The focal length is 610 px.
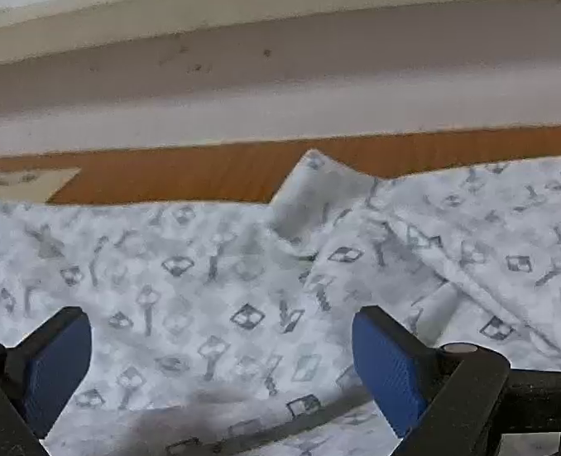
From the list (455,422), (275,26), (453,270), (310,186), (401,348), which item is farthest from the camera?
(275,26)

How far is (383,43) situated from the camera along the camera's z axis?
356 mm

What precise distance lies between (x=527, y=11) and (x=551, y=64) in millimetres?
34

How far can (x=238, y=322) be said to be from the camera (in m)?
0.215

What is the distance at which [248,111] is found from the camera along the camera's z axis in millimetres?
397

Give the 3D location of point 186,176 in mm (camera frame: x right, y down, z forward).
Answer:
(-55, -30, 363)

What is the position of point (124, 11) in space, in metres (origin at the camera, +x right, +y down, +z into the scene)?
(-0.090, -0.126, 0.342)

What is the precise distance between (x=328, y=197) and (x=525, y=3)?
0.553 ft

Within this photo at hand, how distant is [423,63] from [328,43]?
58 mm

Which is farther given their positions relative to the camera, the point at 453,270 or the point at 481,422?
the point at 453,270

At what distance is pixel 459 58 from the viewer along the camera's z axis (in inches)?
13.70

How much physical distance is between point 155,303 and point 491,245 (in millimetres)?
121

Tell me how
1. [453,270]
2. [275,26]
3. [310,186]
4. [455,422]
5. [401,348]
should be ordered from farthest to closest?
[275,26]
[310,186]
[453,270]
[401,348]
[455,422]

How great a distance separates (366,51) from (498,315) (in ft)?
0.706

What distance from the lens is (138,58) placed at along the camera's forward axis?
1.308ft

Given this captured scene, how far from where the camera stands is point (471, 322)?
19.9 cm

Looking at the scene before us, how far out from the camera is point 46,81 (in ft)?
1.394

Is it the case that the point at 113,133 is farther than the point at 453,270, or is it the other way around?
the point at 113,133

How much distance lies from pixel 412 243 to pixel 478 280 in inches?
1.15

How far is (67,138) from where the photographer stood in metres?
0.439

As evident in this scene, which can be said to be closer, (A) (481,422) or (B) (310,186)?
(A) (481,422)

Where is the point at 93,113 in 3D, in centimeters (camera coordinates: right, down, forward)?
(-13.2, -8.1, 42.6)

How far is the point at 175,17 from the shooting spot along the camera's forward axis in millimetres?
337
